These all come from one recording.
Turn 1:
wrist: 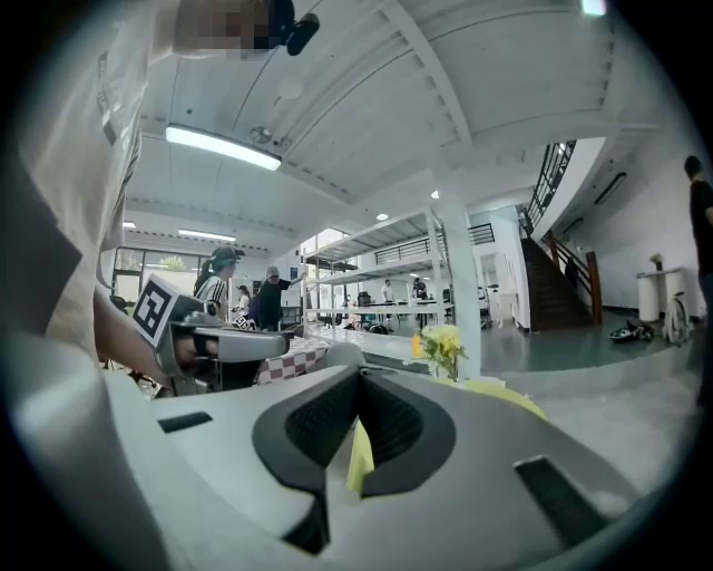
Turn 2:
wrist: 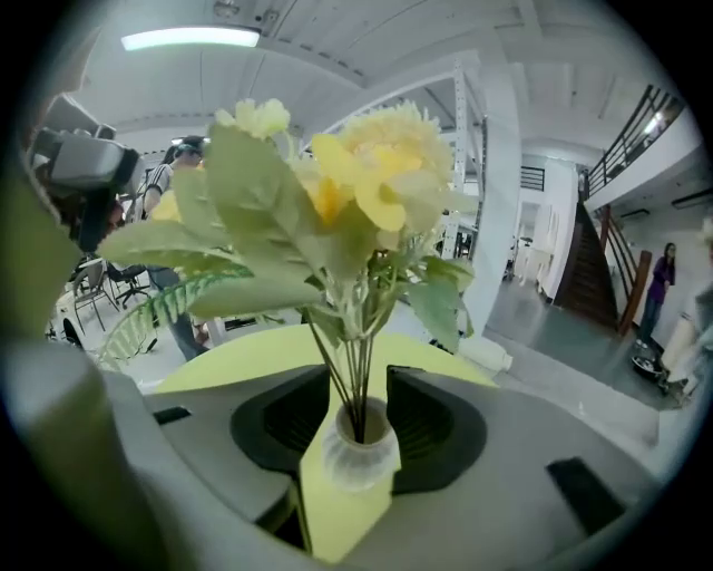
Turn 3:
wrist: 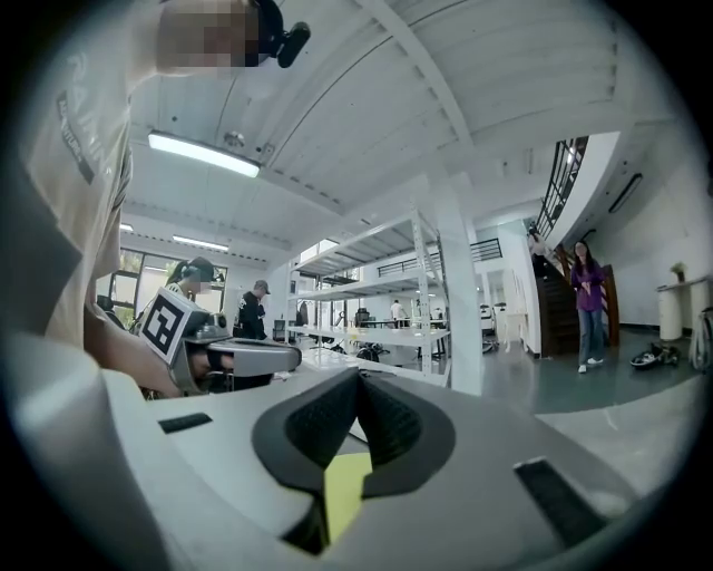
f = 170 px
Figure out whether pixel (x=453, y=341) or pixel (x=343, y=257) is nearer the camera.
Pixel (x=453, y=341)
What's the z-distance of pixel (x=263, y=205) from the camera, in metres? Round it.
2.5 m
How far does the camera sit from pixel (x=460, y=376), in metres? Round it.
1.1 m
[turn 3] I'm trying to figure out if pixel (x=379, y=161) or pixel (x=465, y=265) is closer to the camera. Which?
Pixel (x=465, y=265)
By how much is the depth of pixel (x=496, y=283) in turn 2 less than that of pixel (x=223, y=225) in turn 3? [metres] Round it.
2.0 m
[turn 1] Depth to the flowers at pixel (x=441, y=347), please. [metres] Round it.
0.5 m
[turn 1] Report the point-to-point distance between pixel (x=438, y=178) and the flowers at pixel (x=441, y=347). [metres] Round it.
2.0 m
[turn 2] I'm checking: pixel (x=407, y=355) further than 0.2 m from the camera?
Yep
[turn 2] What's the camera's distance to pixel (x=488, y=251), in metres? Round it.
1.0 m
